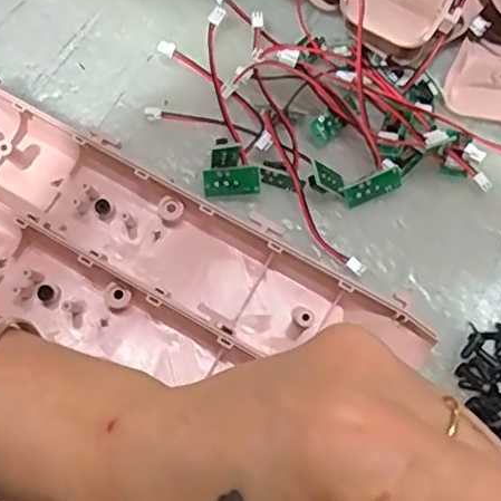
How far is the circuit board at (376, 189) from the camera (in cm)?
32.1
